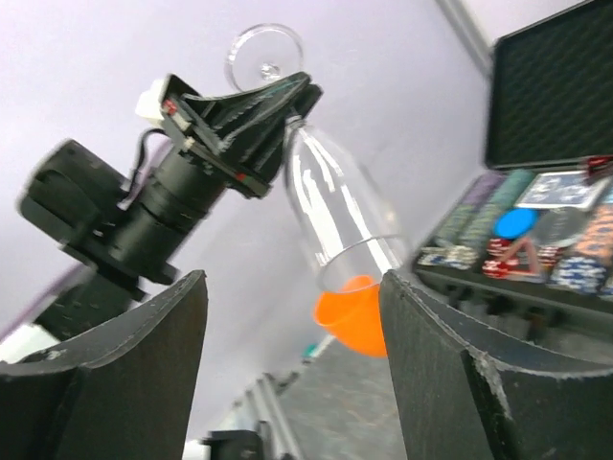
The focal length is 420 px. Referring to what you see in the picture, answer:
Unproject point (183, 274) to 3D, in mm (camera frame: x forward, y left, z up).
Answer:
(705, 211, -76)

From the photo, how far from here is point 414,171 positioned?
2.664 ft

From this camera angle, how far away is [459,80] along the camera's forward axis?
0.809 metres

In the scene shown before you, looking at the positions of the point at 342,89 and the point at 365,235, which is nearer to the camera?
the point at 365,235

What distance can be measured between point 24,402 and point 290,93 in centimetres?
27.2

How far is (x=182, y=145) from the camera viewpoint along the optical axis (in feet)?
0.979

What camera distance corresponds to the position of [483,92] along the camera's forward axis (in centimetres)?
83.0

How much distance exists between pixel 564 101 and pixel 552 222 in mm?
201

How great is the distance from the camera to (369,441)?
0.509 m

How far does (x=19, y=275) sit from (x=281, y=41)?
56.1 centimetres

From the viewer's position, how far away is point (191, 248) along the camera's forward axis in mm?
704

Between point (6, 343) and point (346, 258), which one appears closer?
point (346, 258)

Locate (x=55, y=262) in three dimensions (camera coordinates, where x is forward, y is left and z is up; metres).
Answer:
(0.641, 0.397, -0.051)

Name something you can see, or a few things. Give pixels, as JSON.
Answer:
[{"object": "glass", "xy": [336, 216]}]

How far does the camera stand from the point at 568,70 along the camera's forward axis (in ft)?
1.847

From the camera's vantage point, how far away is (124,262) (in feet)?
1.076

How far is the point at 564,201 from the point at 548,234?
0.054m

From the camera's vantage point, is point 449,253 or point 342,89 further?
point 342,89
